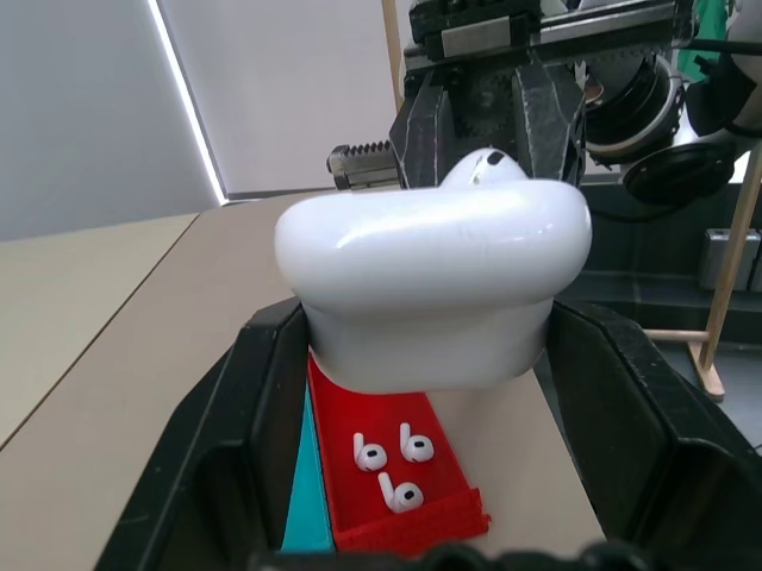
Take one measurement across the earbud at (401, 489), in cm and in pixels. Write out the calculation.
True size ≈ 1.7 cm
Opposite edges: (383, 495), (414, 485)
Apparent size = √((414 − 383)² + (495 − 485)²) = 33 px
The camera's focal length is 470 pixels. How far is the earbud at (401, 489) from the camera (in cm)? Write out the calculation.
Distance = focal length × true size ÷ apparent size = 470 × 1.7 ÷ 33 = 24.2 cm
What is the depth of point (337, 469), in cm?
26.3
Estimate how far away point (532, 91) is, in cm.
10.9
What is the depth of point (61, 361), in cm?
41.6
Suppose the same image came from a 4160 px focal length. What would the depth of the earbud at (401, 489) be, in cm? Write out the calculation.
Distance = focal length × true size ÷ apparent size = 4160 × 1.7 ÷ 33 = 214.3 cm
